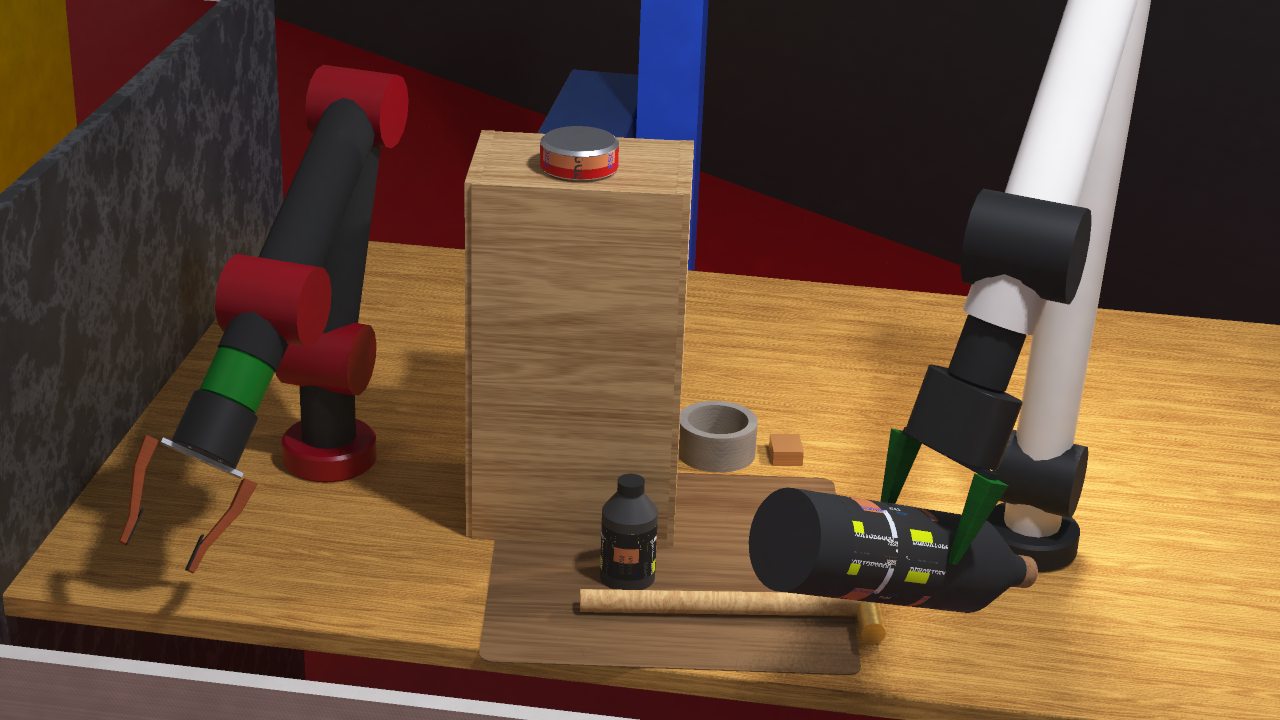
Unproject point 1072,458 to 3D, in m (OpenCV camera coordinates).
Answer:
(0.487, 0.111, 2.316)

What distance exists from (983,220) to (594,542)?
78.4 cm

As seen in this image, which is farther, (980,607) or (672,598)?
(672,598)

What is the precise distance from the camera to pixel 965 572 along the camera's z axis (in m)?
1.809

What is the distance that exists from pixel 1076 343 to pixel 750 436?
44.9 cm

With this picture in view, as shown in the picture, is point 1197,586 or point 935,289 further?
point 935,289

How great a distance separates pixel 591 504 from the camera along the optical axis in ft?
7.719

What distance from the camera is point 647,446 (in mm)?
2315

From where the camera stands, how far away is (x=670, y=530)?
236.8 cm

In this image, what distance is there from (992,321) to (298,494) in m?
1.012

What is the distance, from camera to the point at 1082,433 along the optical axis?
2.663 m

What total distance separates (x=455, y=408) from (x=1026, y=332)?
3.495ft

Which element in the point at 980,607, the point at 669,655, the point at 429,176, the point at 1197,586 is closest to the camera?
the point at 980,607

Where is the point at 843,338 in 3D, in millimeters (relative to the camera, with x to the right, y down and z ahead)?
(286, -30, 2888)

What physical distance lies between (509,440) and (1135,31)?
2.666 feet

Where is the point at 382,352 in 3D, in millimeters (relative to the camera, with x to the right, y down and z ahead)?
(-350, -10, 2799)

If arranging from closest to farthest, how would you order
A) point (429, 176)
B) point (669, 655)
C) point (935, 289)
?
point (669, 655) < point (935, 289) < point (429, 176)

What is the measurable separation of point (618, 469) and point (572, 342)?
167 mm

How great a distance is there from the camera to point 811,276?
5165mm

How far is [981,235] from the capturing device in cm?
175.1

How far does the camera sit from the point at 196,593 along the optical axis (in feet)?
7.417

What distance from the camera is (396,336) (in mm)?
2844

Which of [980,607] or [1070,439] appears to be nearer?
[980,607]
